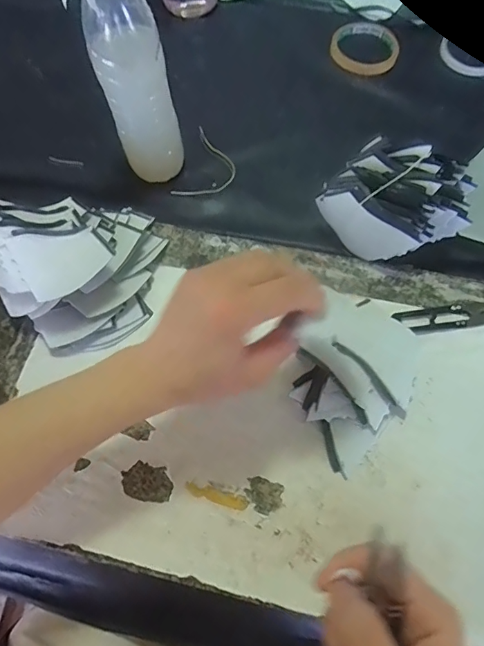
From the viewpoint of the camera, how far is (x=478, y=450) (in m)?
0.36

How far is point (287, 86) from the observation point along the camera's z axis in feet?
1.93

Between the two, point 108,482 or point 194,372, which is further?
point 108,482

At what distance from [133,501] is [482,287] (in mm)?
364

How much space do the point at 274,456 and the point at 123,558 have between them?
0.443 ft

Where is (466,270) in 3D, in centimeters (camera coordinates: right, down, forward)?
(22.3, -5.3, 44.9)

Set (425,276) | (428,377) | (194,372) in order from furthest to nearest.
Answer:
1. (425,276)
2. (428,377)
3. (194,372)

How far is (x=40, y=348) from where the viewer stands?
0.41m

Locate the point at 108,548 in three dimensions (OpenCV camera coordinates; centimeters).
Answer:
(-10.0, 16.9, 33.8)

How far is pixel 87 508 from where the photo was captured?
35.3cm

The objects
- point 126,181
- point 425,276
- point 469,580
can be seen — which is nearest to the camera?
point 469,580

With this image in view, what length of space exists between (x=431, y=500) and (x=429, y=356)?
0.12 metres

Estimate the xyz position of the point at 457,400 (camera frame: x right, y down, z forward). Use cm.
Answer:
(18.2, 6.5, 38.1)

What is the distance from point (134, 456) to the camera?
0.37m

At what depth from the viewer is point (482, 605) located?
1.035ft

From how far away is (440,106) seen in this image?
1.816 ft

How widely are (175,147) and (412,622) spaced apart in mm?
465

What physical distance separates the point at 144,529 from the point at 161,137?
1.221ft

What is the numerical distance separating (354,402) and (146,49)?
348mm

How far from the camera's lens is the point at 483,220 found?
1.468 feet

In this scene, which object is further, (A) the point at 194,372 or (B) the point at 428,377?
(B) the point at 428,377

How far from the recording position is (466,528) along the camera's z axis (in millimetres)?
341

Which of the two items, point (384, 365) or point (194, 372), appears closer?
point (194, 372)
